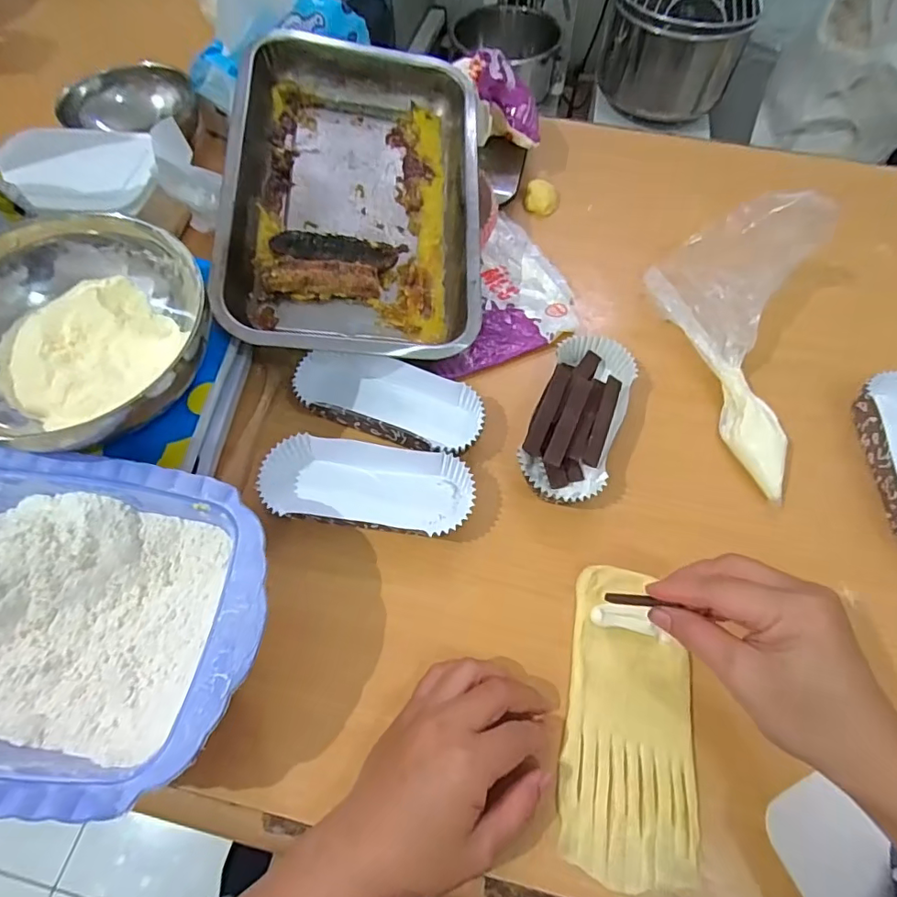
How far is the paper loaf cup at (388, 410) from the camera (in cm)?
40.7
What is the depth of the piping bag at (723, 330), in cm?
41.4
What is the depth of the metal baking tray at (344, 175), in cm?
44.6
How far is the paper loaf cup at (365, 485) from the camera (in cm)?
37.5
